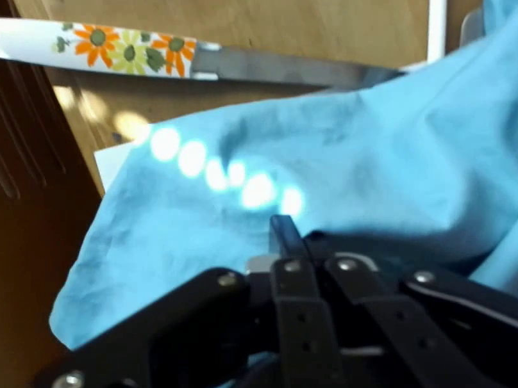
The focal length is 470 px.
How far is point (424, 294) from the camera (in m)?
0.12
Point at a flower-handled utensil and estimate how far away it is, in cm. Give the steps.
Location: (73, 45)
Edge pixels: (177, 78), (181, 36)
Size in pixels = sqrt((181 - 177)^2 + (78 - 36)^2) = 42 px
Physical size: about 2.0 cm
Distance from the camera = focal length * physical size / size in pixels = 470 * 2.0 / 42 = 22.4 cm
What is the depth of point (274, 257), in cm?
14.6
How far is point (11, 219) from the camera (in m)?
0.32
